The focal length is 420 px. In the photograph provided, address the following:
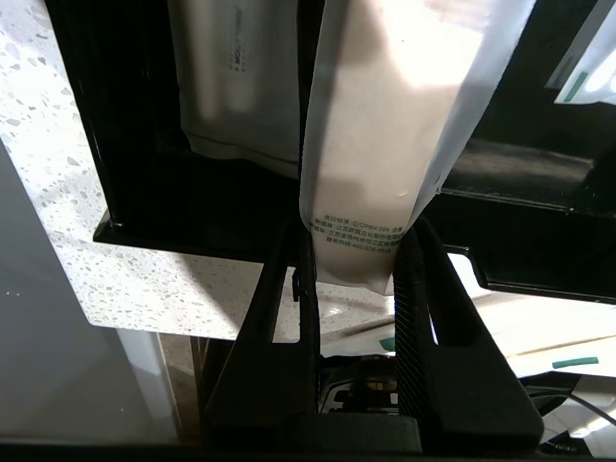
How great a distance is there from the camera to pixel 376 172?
9.7 cm

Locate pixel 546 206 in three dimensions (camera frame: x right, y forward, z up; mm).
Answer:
(100, 171, 10)

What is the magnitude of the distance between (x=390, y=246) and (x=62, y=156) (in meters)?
0.149

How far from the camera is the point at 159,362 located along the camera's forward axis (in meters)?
0.720

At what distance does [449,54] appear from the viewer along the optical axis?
0.253ft

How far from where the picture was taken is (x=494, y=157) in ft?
0.516

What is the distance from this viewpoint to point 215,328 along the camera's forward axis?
0.946ft

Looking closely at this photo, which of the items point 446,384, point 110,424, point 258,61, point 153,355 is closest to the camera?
point 446,384

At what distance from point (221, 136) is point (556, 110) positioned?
115 mm

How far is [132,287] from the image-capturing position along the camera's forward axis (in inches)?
10.00

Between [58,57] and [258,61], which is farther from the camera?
[58,57]

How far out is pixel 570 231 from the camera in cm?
16.5

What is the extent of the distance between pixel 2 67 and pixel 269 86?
0.339 feet

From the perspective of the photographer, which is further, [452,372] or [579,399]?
[579,399]

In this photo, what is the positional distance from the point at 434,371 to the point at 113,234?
105 mm

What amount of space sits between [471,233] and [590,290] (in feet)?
0.150

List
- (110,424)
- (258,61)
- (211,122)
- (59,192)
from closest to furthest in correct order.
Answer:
(258,61) → (211,122) → (59,192) → (110,424)

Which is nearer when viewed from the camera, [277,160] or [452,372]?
[452,372]

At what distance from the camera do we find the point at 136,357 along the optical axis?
0.699 metres

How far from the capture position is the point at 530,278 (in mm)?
146

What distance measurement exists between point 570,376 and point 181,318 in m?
0.380

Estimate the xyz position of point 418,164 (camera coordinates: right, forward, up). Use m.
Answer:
(0.025, 0.093, 0.015)

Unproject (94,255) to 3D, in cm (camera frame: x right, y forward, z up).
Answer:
(-11.6, 23.3, -1.4)
